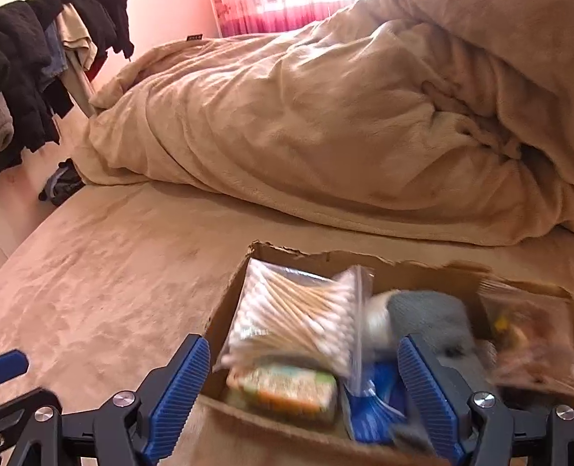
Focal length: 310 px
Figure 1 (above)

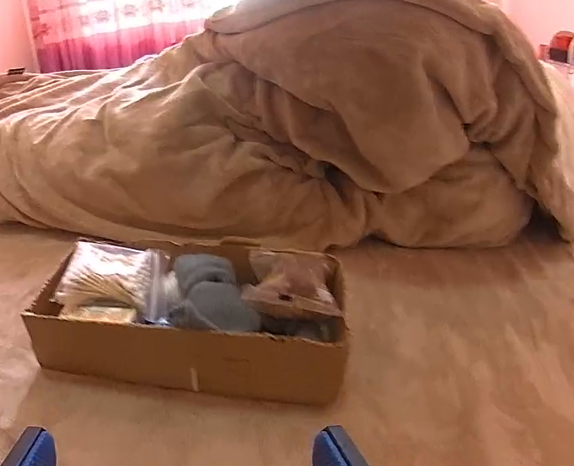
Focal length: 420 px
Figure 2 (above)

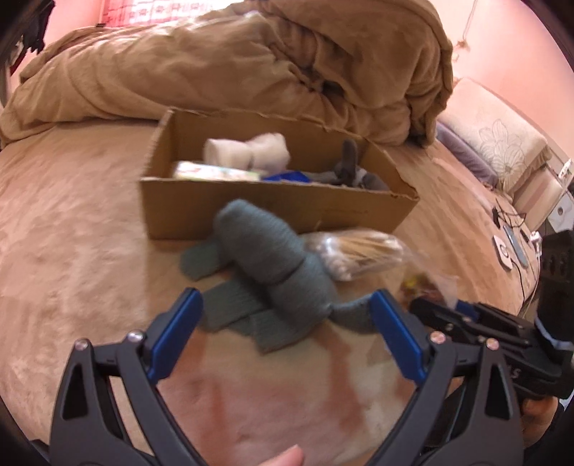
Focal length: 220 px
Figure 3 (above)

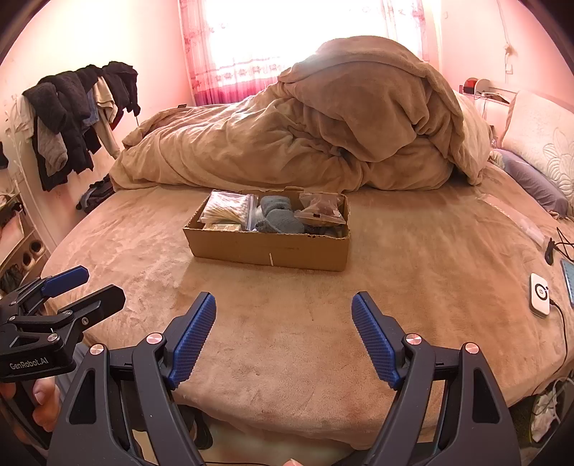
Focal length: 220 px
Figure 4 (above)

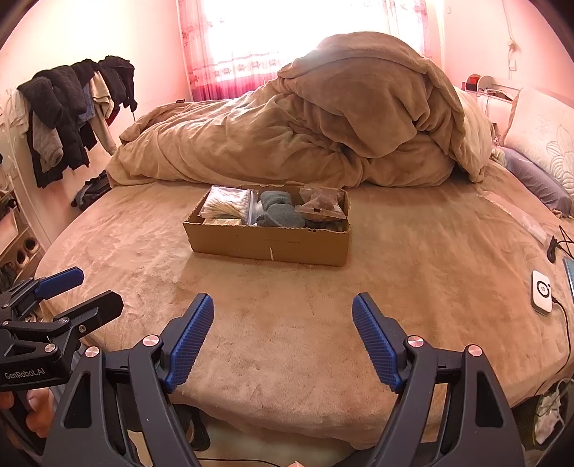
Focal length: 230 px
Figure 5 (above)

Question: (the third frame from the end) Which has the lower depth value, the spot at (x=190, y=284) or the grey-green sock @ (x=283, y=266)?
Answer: The grey-green sock @ (x=283, y=266)

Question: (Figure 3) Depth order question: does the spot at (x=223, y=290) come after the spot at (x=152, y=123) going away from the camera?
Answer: No

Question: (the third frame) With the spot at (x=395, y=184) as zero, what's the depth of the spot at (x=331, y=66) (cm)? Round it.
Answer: 7 centimetres

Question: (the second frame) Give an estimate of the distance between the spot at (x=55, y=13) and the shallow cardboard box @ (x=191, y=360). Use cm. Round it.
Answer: 310 centimetres

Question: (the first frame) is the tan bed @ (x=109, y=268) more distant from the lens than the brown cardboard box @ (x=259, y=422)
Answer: Yes

